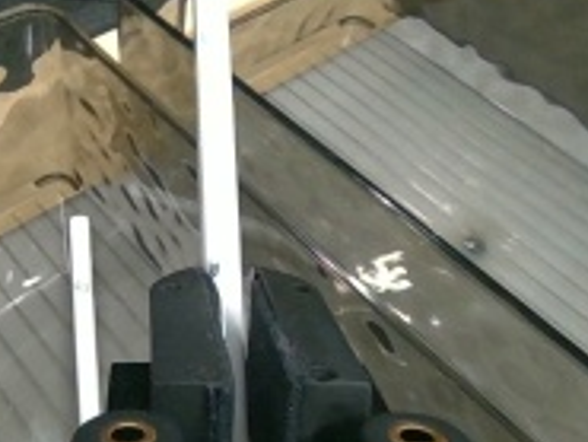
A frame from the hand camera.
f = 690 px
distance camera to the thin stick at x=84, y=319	22.1 cm
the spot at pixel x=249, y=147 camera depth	20.8 cm
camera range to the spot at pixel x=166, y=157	20.8 cm
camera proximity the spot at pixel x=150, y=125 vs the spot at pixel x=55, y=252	the spot at pixel x=150, y=125
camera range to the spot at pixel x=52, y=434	20.2 cm
